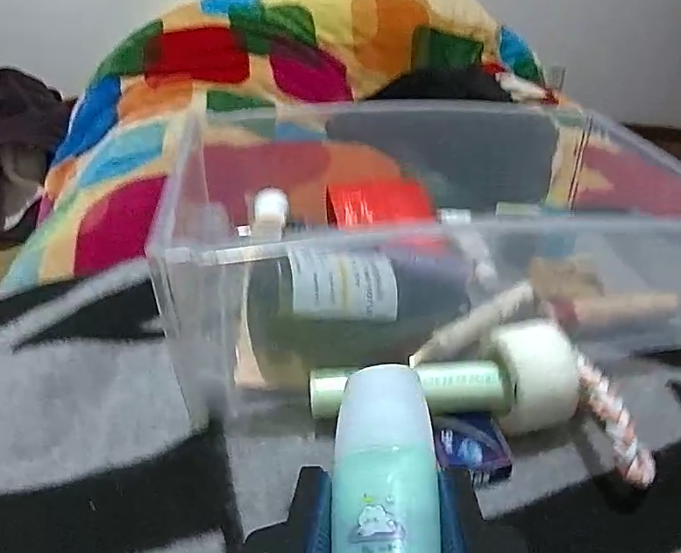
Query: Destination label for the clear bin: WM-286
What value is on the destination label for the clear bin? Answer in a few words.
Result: WM-286
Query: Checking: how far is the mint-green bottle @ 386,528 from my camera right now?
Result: Approximately 0.104 metres
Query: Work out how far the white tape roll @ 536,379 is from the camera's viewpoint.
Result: Approximately 0.171 metres
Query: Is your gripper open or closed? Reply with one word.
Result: Closed
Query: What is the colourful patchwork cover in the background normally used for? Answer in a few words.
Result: Keeping warm in bed
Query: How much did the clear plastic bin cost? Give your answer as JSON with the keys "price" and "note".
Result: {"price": null, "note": "The photo can't show what the clear plastic bin cost."}
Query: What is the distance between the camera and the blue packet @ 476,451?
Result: Approximately 0.175 metres
